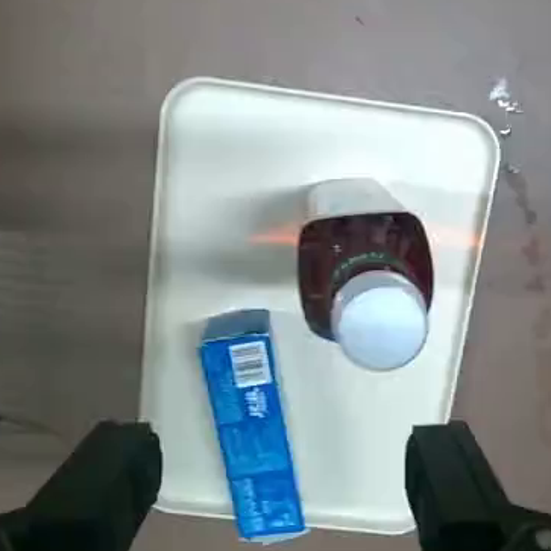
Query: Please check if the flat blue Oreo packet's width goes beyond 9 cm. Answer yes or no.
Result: no
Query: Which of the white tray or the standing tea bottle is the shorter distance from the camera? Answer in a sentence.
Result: From the camera's viewpoint, the closer of the white tray and the standing tea bottle is the standing tea bottle.
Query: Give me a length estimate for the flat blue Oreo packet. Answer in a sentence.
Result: Based on the photo, the length of the flat blue Oreo packet is estimated at 18.6 cm.
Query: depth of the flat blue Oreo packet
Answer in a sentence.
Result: The camera is separated from the flat blue Oreo packet by 44.9 cm.
